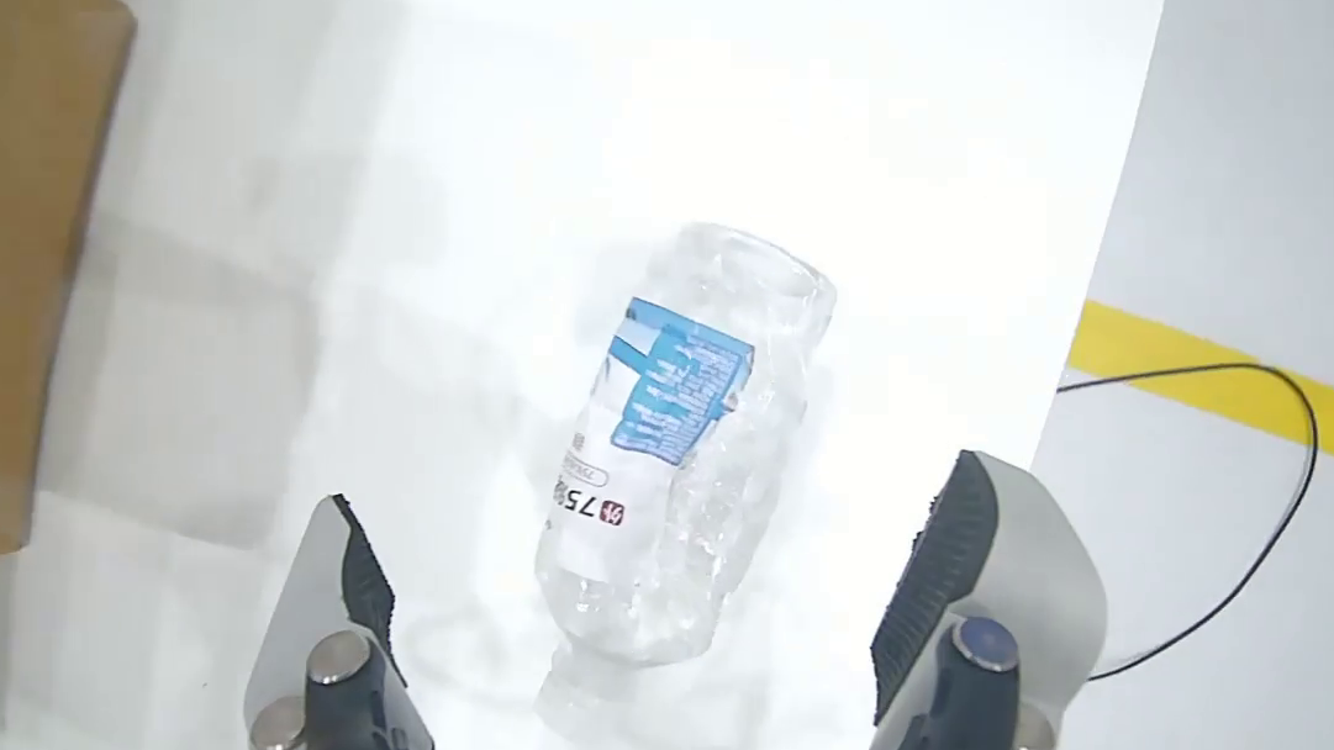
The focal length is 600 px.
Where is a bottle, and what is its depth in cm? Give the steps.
Location: (667, 486)
Opposite edges: (568, 445), (765, 528)
Size in pixels = √((765 − 568)² + (528 − 445)²) = 214 px
True size ≈ 7.4 cm
Depth = focal length × true size / size in pixels = 600 × 7.4 / 214 = 20.7 cm
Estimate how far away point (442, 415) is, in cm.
23.6
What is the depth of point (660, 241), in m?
0.23
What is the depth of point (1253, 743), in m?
0.83
